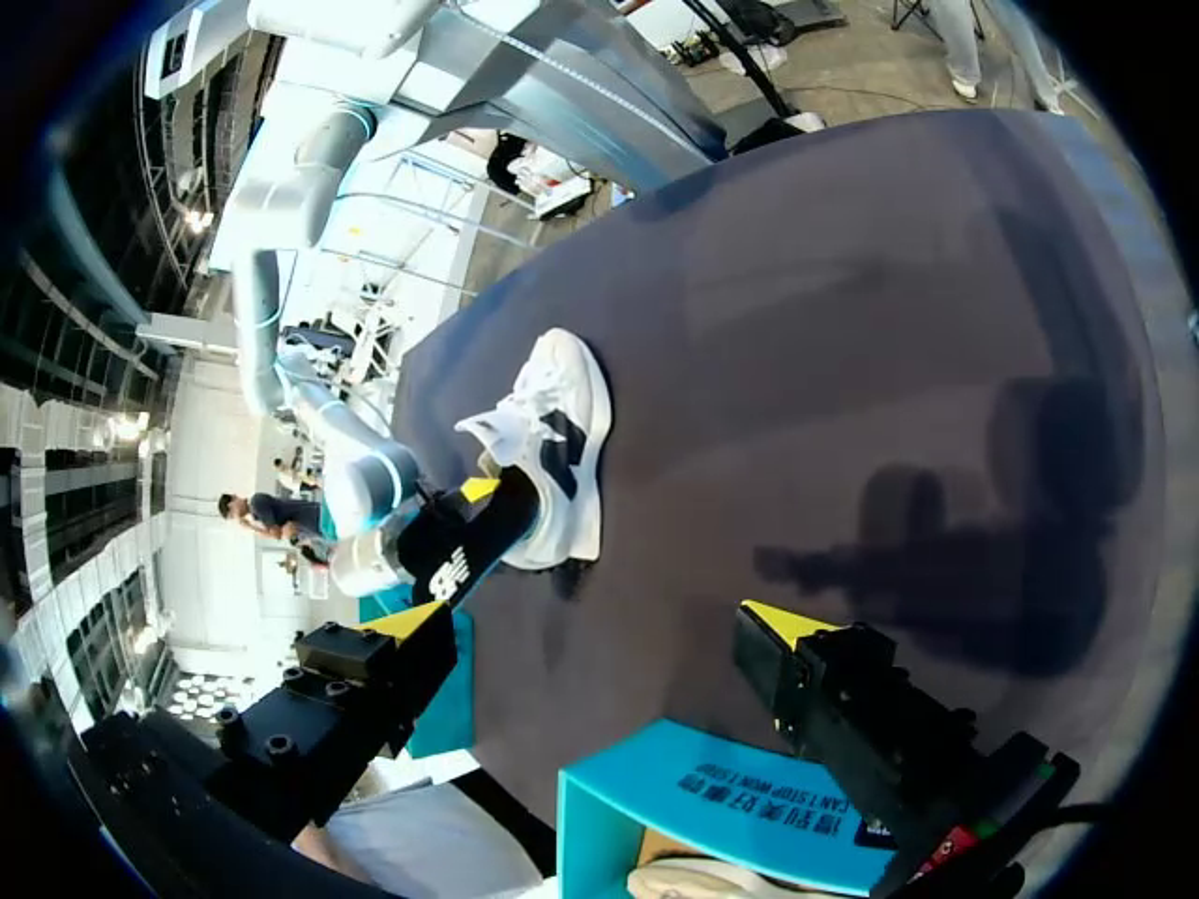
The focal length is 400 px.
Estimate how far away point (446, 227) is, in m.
3.095
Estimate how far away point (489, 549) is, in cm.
36.5
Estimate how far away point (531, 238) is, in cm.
223.6
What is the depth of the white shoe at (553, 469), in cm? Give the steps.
Actual span ≈ 22.6 cm
Edges: (519, 373), (586, 560)
Apparent span = √((586 - 519)² + (560 - 373)²) = 199 px
Distance = focal length × actual span / apparent span = 400 × 22.6 / 199 = 45.4 cm
